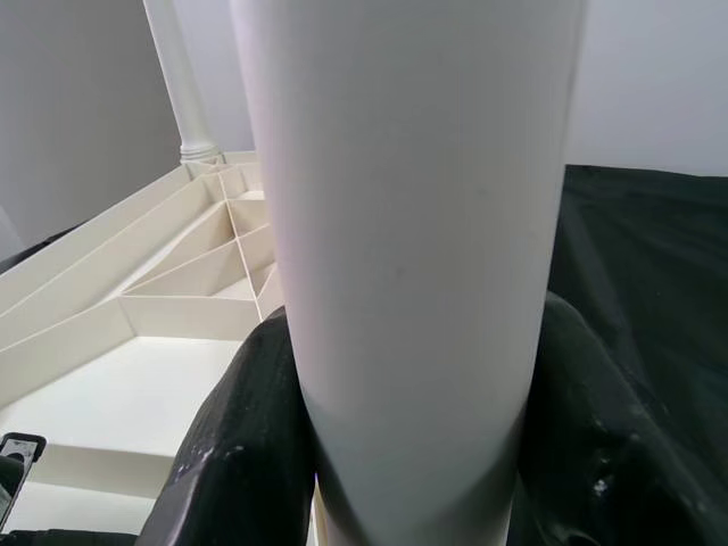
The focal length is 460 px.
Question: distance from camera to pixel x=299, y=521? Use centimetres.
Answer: It's roughly 6.1 centimetres from the lens.

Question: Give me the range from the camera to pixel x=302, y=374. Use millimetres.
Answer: The depth is 64 millimetres.

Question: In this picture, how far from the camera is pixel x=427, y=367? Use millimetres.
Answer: 55 millimetres or so.

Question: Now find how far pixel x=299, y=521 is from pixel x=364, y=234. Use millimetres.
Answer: About 39 millimetres.

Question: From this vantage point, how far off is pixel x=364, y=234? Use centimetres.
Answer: Roughly 5.3 centimetres.

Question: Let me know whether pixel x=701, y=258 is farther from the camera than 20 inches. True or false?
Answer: False

